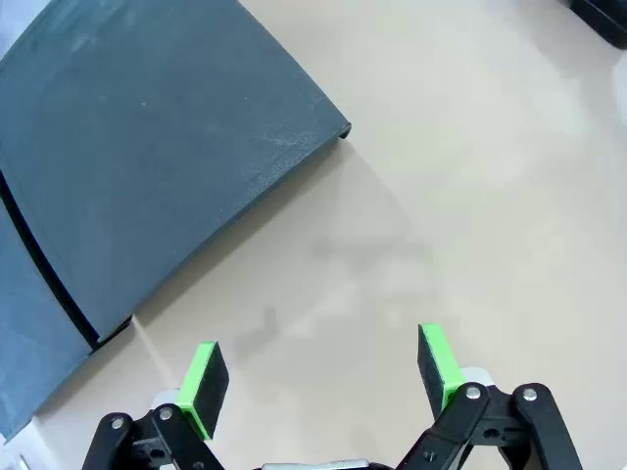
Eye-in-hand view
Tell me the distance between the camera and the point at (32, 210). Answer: 7.8 inches.
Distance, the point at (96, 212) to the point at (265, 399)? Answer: 7.0 inches.
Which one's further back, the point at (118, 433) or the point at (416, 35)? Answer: The point at (416, 35).
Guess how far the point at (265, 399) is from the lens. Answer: 9.6 inches.
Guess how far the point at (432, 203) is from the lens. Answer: 9.4 inches.
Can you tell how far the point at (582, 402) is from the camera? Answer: 8.0 inches.
